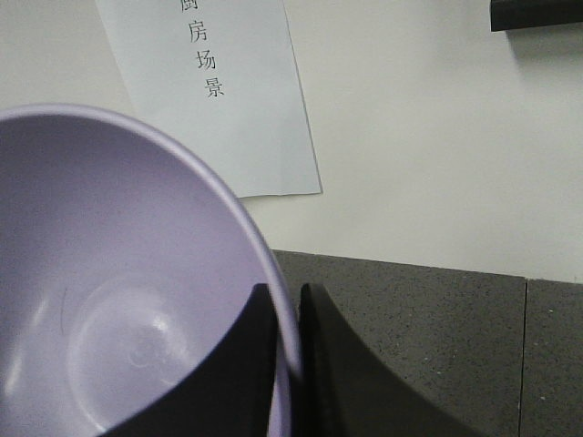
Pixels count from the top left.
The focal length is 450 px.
Q: What's the length of the vector from the surface at (199, 43) to the surface at (240, 380), in centimeters? Use a full sentence.
A: The direct distance between the surface at (199, 43) and the surface at (240, 380) works out to 53.5 cm.
Q: I'd like to know which is nearer the camera: the surface at (309, 60) or the surface at (240, 380). Use a full sentence.
A: Looking at the surface at (309, 60) and the surface at (240, 380), the camera sits closer to the surface at (240, 380).
Q: Give the depth of the surface at (159, 300) relative to the camera. (in centimeters) Use a full sentence.
A: The camera sees the surface at (159, 300) at a depth of 16.0 cm.
Q: Can you measure the surface at (552, 288) to the surface at (298, 82), in centimeters? Use a full sentence.
A: The direct distance between the surface at (552, 288) and the surface at (298, 82) works out to 37.5 cm.
Q: How far off is the surface at (552, 288) from whoever took this picture, in centimeters? Use a full sentence.
A: In camera coordinates, the surface at (552, 288) has a depth of 52.6 cm.
